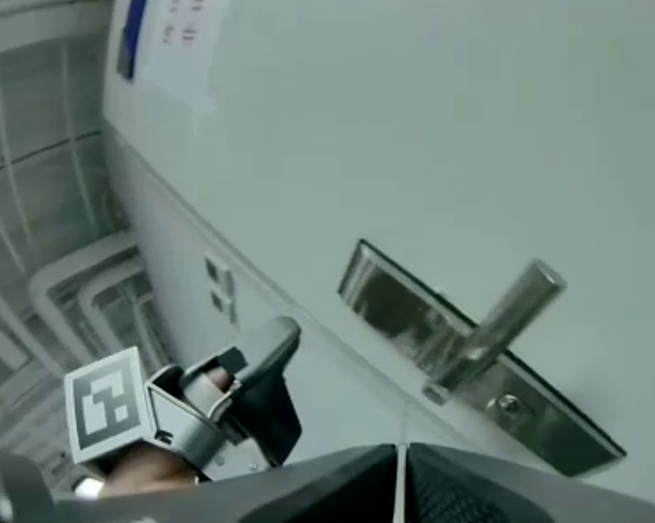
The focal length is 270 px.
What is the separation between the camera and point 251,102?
25.4cm

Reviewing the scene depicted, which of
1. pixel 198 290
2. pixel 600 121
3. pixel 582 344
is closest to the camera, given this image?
pixel 600 121

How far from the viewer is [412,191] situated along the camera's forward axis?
7.10 inches

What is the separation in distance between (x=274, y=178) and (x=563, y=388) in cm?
31.4

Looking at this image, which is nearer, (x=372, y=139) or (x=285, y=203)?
(x=372, y=139)

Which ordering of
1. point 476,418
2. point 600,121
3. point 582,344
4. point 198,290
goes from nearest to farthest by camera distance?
point 600,121
point 582,344
point 476,418
point 198,290

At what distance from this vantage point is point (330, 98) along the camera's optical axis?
0.652ft

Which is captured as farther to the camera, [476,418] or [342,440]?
[342,440]

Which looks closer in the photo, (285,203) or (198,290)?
(285,203)

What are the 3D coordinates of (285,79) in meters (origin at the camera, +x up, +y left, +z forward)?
(0.155, 0.042, 0.220)

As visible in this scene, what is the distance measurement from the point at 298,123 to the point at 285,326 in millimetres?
170

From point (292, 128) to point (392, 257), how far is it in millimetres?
140

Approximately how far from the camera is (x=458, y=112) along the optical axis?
0.469 ft

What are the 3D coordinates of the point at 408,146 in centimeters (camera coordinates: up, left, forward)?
(7.8, -5.1, 17.2)

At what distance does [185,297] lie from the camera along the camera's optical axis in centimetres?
86.7

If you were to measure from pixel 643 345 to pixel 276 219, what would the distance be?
1.085 feet

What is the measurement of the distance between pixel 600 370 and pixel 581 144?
0.508 ft

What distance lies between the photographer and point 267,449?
0.20 metres

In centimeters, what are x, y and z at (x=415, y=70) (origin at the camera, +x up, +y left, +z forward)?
(12.4, -4.8, 15.1)

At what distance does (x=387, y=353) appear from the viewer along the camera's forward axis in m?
0.25

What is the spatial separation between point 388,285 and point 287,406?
13.9 centimetres

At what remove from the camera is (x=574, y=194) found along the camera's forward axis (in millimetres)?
110

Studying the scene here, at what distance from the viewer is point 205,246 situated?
1.916 feet
